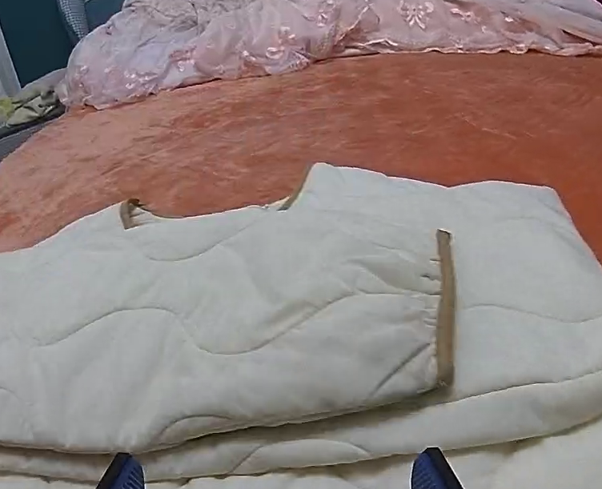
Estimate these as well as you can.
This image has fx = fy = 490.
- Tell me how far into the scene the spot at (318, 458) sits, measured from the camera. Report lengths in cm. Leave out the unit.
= 18.0
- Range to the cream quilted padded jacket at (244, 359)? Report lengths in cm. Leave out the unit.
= 20.4
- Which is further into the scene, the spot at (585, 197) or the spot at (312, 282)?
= spot at (585, 197)
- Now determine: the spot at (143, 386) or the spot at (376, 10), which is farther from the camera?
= spot at (376, 10)
